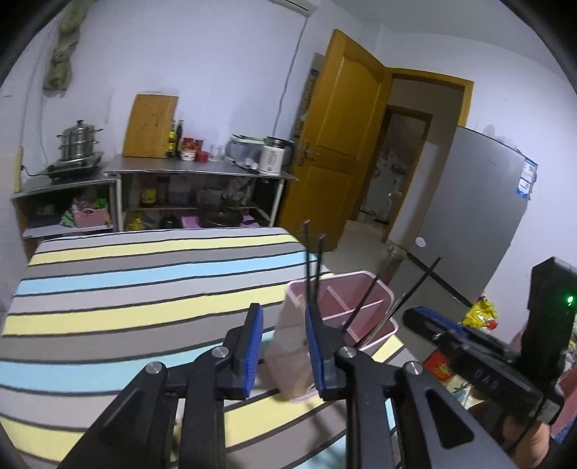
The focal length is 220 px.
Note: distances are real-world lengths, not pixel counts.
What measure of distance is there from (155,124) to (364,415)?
5.288 feet

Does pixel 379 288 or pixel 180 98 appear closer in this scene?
pixel 379 288

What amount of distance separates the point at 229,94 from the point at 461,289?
1.890 meters

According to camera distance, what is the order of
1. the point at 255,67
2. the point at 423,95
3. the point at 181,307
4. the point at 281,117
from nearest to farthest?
the point at 181,307 → the point at 255,67 → the point at 281,117 → the point at 423,95

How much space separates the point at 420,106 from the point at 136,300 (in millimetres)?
3477

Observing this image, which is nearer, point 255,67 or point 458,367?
point 458,367

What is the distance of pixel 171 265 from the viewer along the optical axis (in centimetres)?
42.1

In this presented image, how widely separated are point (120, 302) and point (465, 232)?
1.279 m

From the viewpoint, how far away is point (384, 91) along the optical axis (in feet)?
4.827

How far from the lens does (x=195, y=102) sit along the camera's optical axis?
118.3 centimetres

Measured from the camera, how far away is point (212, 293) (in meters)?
0.390

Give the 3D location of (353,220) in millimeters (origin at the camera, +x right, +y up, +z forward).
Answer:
(1109, 522, 3477)

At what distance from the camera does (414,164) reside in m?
2.476

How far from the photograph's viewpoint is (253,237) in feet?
2.057

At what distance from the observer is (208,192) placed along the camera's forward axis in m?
1.496

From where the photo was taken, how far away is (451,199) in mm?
856

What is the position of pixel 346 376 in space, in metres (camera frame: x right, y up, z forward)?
(0.022, -0.045, 0.070)

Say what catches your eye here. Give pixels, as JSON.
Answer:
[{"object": "pink utensil holder", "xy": [364, 288]}]
